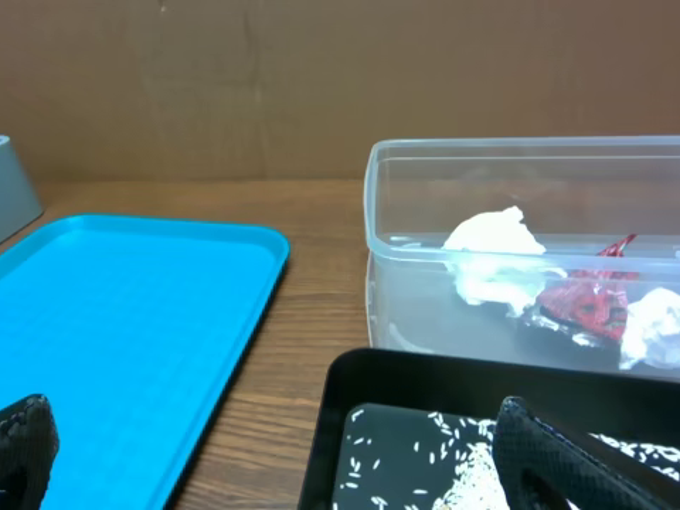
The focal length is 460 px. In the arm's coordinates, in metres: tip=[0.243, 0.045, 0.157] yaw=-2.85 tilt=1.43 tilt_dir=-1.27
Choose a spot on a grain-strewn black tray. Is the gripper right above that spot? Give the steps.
Grain-strewn black tray: pixel (636, 410)
Spot straight below the gripper: below the image
Gap right in the image ≈ 0.193 m
Gap up in the image ≈ 0.109 m
Image right, in the arm's axes = (cos(yaw), sin(yaw)) = (cos(-2.85), sin(-2.85)) = (-0.958, -0.287)
Image up, in the arm's axes = (-sin(yaw), cos(yaw)) = (0.287, -0.958)
Move = gap right * image right + gap up * image up = 0.193 * (-0.958, -0.287) + 0.109 * (0.287, -0.958) = (-0.154, -0.160) m
Goal = tip + move = (0.243, 0.045) + (-0.154, -0.160) = (0.089, -0.115) m
Distance to move = sqrt((-0.154)^2 + (-0.160)^2) = 0.222 m
Lined up (within 0.02 m)? 0.222 >= 0.02, so no
